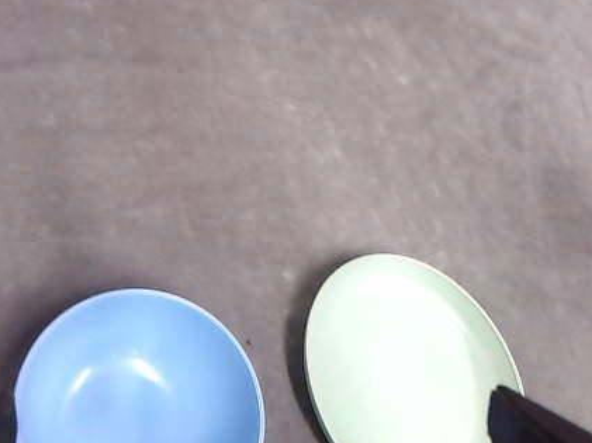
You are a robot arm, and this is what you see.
The blue bowl near 139,404 is located 11 inches from the end effector's fingertips.
